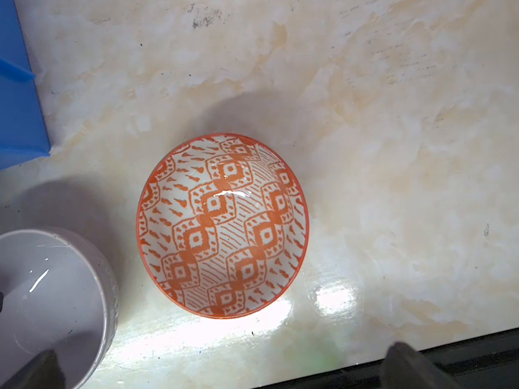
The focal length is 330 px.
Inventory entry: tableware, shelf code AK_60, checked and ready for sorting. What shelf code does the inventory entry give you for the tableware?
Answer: AK_60
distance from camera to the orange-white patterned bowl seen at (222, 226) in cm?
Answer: 27.2 centimetres
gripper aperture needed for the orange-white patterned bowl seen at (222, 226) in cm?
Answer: 11.8 centimetres
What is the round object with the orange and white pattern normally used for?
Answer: Holding food
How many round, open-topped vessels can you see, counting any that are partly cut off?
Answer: Two
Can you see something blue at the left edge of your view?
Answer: Yes, at the upper left
